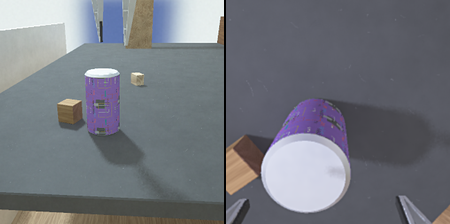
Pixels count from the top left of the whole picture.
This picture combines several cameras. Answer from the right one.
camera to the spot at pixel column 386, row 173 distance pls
12.9 inches.
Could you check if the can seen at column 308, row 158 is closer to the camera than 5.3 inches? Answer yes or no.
No.
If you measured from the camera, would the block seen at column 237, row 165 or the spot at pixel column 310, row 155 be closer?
The spot at pixel column 310, row 155.
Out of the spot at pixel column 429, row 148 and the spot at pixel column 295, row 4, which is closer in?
The spot at pixel column 295, row 4.
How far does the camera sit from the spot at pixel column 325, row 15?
11.0 inches.
